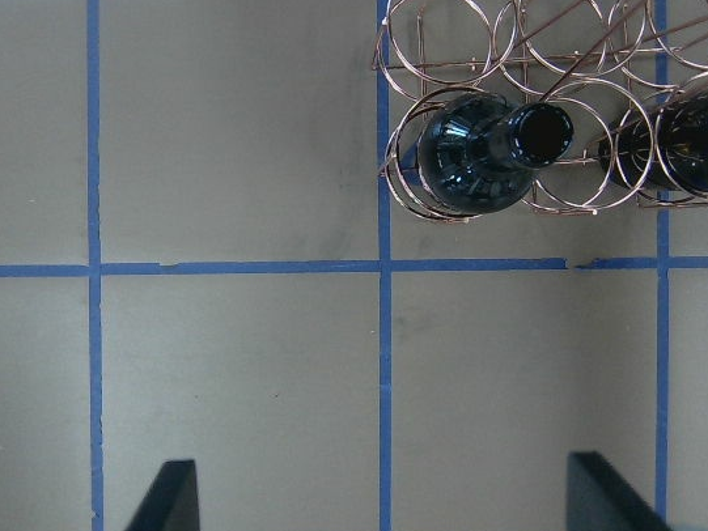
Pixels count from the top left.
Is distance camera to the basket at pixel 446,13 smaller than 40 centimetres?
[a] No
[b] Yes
a
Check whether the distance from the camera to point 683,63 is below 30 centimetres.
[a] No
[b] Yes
a
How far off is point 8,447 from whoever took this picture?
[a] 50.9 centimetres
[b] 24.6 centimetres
a
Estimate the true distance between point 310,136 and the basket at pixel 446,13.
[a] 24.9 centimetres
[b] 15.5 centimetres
b
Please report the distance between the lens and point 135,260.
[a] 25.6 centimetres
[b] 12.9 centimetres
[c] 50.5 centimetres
c
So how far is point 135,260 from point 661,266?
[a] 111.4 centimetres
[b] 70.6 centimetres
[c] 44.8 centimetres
c
